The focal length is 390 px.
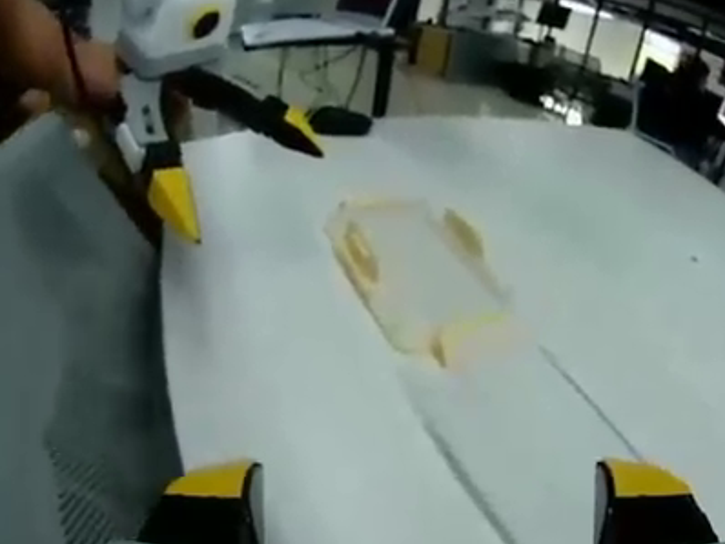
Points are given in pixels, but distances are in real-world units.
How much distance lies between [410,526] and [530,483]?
74mm

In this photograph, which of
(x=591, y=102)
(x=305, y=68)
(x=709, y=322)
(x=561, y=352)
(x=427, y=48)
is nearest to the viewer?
(x=561, y=352)

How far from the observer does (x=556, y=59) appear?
363.9cm

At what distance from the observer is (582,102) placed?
331.4cm

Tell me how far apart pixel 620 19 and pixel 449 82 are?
91.46 inches

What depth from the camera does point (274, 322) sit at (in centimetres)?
26.7

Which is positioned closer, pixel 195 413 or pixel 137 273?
pixel 195 413

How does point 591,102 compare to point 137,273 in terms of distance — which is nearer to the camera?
point 137,273

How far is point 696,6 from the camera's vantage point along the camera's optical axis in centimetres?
225.2

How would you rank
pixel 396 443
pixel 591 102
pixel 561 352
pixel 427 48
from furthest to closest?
1. pixel 427 48
2. pixel 591 102
3. pixel 561 352
4. pixel 396 443

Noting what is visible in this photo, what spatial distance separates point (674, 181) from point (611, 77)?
3974mm

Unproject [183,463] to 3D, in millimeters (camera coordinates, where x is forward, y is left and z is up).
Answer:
(182, 106, -105)

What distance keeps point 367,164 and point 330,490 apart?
1.288 ft

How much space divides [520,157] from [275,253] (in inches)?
17.21

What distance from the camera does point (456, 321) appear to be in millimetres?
275

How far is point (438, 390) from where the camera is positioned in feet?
0.752

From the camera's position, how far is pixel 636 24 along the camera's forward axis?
2919 millimetres

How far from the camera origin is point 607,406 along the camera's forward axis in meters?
0.216

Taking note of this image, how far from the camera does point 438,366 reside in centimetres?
24.4

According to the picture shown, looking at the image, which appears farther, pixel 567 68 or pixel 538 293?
pixel 567 68

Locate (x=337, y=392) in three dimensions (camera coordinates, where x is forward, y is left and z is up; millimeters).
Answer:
(227, 16, -73)

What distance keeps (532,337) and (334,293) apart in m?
0.154

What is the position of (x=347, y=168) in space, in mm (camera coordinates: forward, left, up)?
(467, 21, 128)
